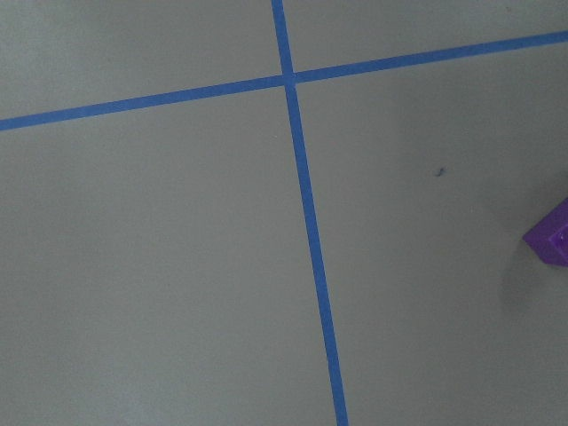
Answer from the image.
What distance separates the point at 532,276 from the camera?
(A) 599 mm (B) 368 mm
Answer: B
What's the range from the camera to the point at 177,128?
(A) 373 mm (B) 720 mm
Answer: A
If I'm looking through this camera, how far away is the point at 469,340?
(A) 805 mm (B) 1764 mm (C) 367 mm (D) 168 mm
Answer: C
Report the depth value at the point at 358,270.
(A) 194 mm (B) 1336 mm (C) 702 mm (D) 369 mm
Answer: D
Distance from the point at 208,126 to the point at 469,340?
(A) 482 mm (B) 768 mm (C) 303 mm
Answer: C
